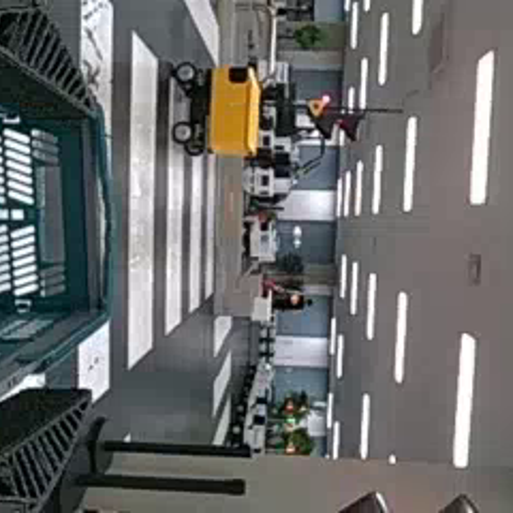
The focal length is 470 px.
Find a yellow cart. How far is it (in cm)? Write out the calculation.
Position in the image: (234, 110)
Edge pixels: (214, 151), (217, 70)
Size in the image = sqrt((217 - 214)^2 + (151 - 70)^2) = 81 px
Physical size: about 69.0 cm
Depth = focal length * physical size / size in the image = 470 * 69.0 / 81 = 400.4 cm
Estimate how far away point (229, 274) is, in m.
7.139
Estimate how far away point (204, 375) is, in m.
6.033
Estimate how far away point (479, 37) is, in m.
4.120
